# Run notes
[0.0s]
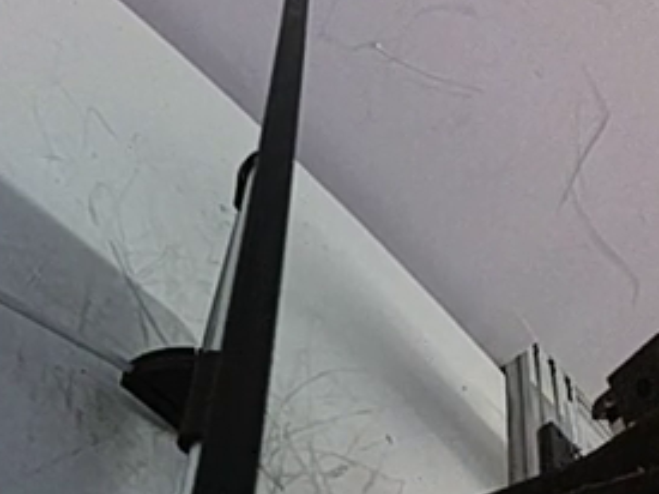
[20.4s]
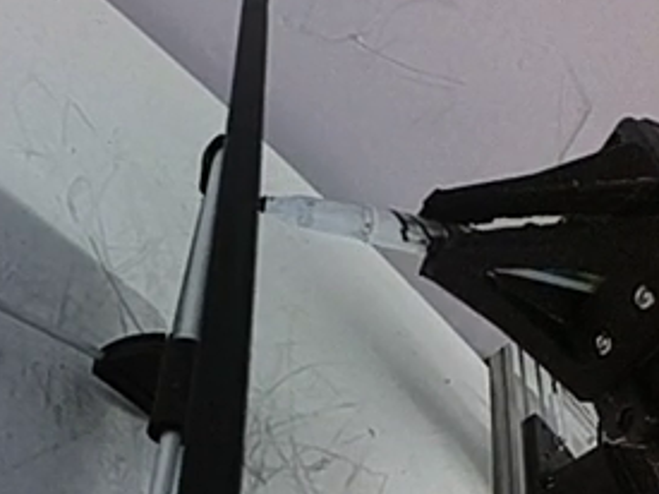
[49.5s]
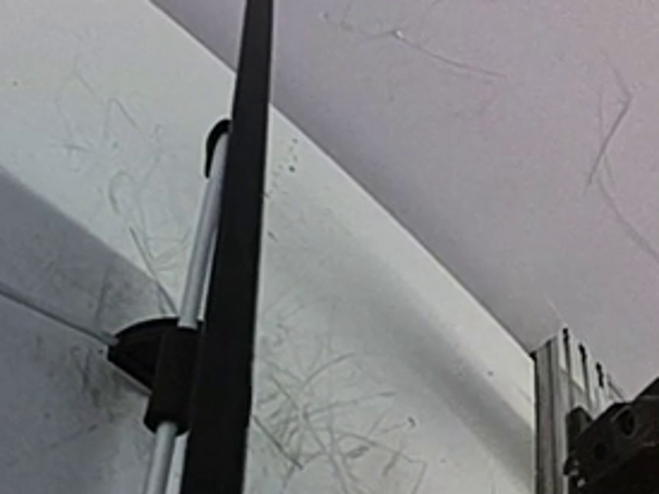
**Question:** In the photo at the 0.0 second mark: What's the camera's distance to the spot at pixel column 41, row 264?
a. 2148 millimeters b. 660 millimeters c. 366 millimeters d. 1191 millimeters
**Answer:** c

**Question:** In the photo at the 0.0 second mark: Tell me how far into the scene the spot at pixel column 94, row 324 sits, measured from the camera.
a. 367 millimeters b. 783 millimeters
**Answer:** a

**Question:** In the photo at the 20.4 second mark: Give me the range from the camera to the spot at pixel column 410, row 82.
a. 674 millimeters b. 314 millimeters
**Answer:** a

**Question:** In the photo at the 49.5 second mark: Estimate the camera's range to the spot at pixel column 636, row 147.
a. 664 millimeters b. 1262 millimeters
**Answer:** a

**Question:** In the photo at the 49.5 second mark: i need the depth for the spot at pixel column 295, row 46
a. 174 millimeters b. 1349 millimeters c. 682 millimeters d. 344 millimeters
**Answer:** c

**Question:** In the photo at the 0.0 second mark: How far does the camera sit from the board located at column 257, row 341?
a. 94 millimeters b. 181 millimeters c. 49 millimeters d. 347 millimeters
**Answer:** a

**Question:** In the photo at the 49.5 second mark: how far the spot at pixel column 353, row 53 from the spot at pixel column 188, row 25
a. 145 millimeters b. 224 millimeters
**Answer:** a

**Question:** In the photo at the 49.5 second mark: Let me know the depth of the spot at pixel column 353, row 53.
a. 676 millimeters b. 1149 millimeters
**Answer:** a

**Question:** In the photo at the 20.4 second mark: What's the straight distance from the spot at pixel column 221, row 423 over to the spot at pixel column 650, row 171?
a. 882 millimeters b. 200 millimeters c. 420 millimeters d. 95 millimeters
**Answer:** b

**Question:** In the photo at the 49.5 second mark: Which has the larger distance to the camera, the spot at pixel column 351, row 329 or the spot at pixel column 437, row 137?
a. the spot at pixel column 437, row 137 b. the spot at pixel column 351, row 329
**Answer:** a

